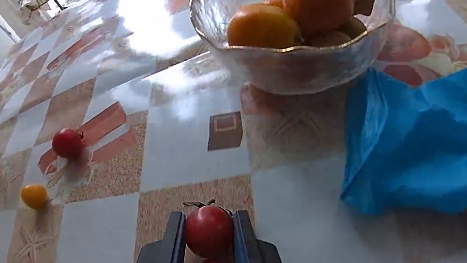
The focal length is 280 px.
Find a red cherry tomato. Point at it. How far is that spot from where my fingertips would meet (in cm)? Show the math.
Where the fingertips would meet: pixel (208, 228), depth: about 12.9 cm
Red cherry tomato: pixel (207, 226), depth: about 10.7 cm
Ahead = object depth - fingertip depth = 10.7 - 12.9 = -2.2 cm
Right of the fingertips: about -0.1 cm
Down from the fingertips: about -0.7 cm
Total distance = sqrt(ahead^2 + right^2 + down^2) = sqrt((-2.2)^2 + (-0.1)^2 + (-0.7)^2) = 2.3 cm
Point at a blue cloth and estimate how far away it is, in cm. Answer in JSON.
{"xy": [443, 144], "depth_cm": 9.6}
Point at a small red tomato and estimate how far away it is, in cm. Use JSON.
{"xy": [68, 144], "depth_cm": 18.5}
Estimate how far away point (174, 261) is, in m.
0.085
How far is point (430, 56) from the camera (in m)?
0.135
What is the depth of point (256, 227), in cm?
12.8
